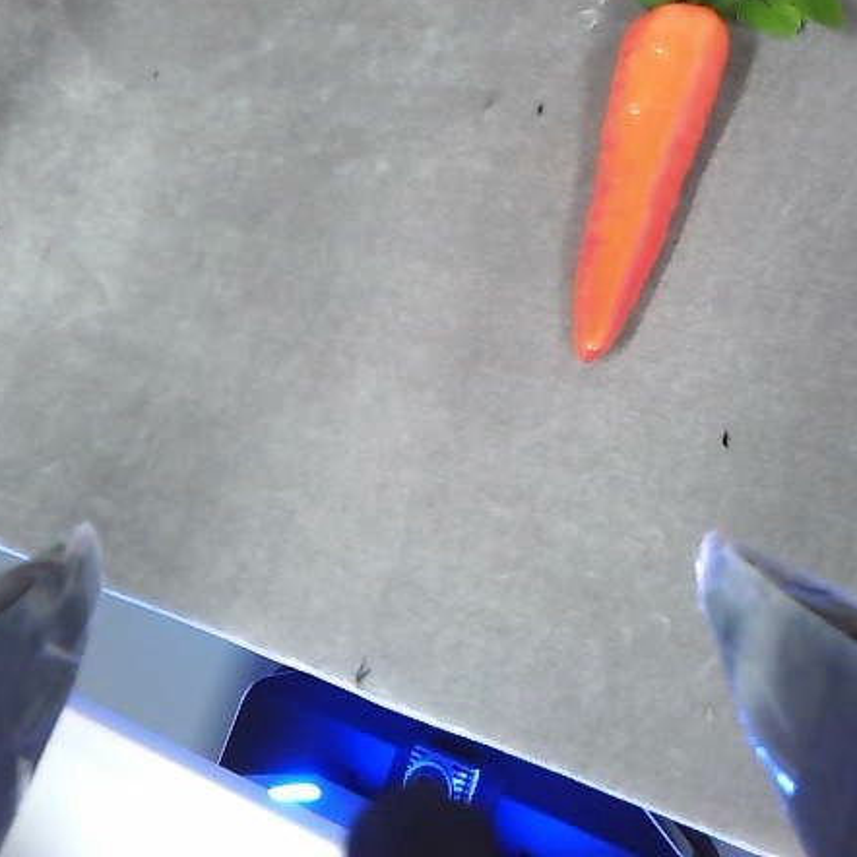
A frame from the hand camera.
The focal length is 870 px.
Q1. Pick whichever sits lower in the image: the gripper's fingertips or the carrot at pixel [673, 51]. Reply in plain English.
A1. The gripper's fingertips are lower in the image.

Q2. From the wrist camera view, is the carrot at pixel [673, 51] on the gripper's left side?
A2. No

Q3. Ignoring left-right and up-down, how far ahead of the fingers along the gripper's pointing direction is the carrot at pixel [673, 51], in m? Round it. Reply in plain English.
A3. 0.23 m ahead.

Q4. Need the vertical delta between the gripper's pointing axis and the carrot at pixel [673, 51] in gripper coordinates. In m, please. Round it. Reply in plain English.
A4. The carrot at pixel [673, 51] is 0.07 m up.

